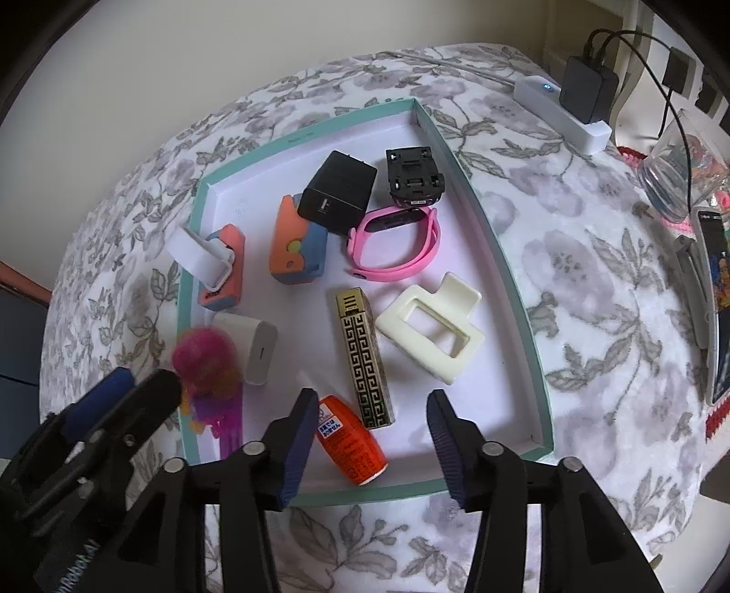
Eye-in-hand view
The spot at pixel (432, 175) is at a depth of 160 millimetres.
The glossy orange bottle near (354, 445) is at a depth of 141 millimetres.
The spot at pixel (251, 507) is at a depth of 54 millimetres.
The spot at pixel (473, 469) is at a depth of 70 millimetres.
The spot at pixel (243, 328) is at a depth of 165 millimetres.
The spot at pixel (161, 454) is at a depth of 190 millimetres.
